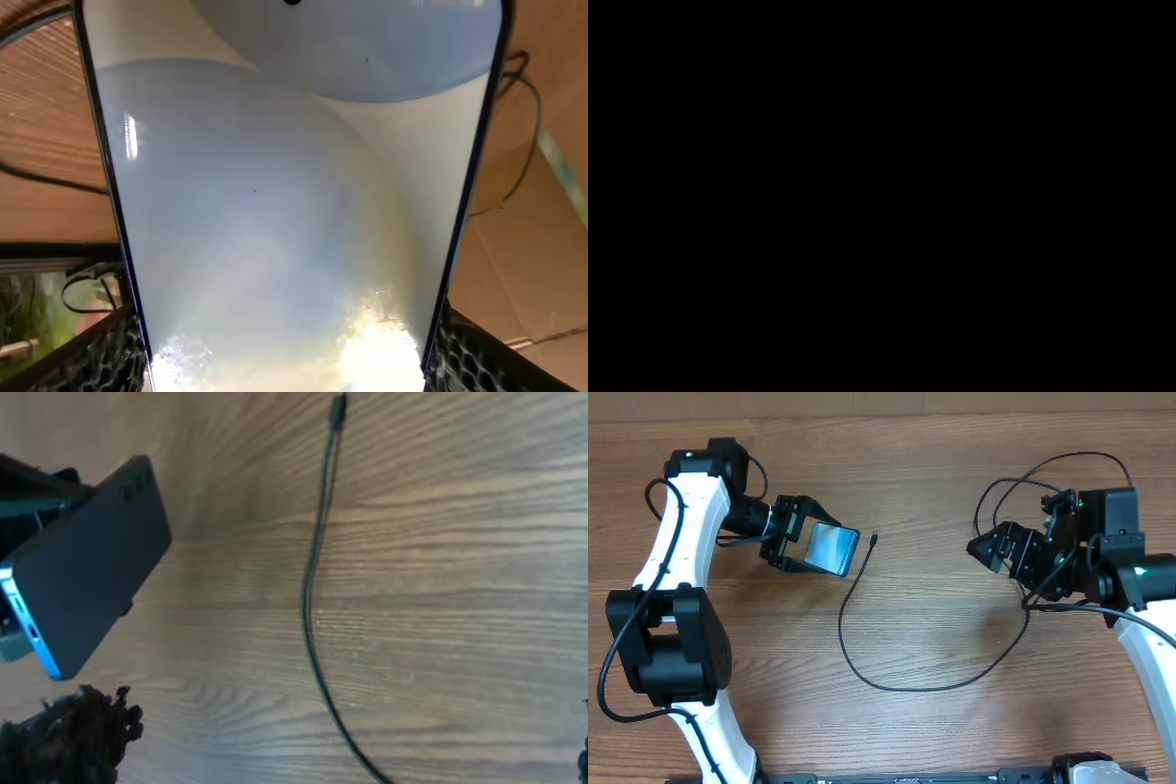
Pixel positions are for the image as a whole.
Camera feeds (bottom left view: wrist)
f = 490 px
L/R offset to the phone located at column 89, row 577 ... 0.156 m left.
the phone located at column 89, row 577 camera depth ... 0.274 m.
